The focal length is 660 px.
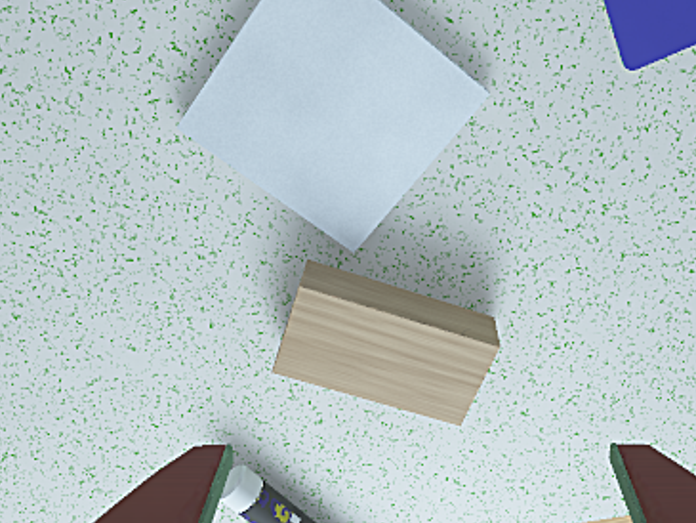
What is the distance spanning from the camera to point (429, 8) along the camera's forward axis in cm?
17.7

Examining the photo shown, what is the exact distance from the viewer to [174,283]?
0.737 ft

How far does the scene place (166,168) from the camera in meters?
0.206

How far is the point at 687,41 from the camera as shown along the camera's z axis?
0.172 metres

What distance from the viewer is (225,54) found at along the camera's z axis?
0.600 ft

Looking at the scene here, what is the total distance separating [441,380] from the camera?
0.212 m

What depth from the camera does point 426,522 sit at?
266mm
